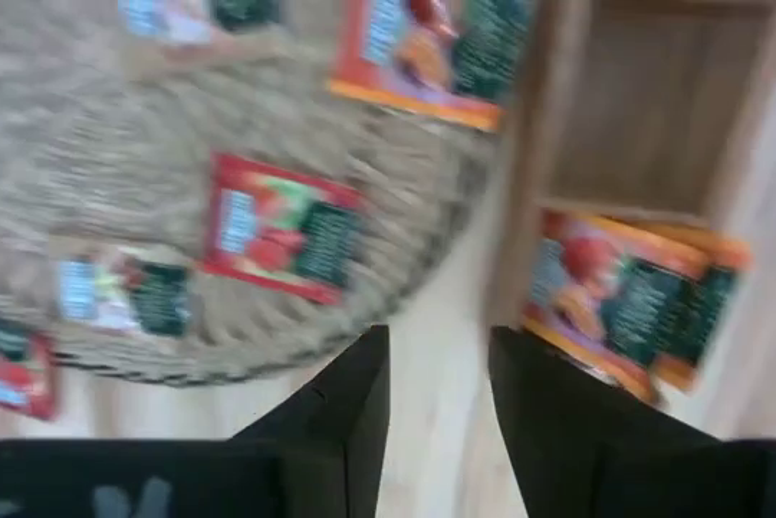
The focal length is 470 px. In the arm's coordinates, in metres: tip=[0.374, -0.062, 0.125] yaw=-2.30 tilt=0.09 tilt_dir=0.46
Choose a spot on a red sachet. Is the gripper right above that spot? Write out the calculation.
Red sachet: pixel (279, 235)
Where the gripper would land: (439, 217)
Offset right in the image ≈ -0.081 m
Offset up in the image ≈ -0.009 m
Image right, in the arm's axes = (cos(yaw), sin(yaw)) = (cos(-2.30), sin(-2.30)) = (-0.666, -0.746)
Image up, in the arm's axes = (-sin(yaw), cos(yaw)) = (0.746, -0.666)
Move = offset right × image right + offset up × image up = -0.081 × (-0.666, -0.746) + (-0.009) × (0.746, -0.666) = (0.047, 0.066) m
Goal = tip + move = (0.374, -0.062) + (0.047, 0.066) = (0.421, 0.004) m
Distance to move = √(0.047² + 0.066²) = 0.081 m
Lined up (within 0.02 m)? 0.081 ≥ 0.02, so no
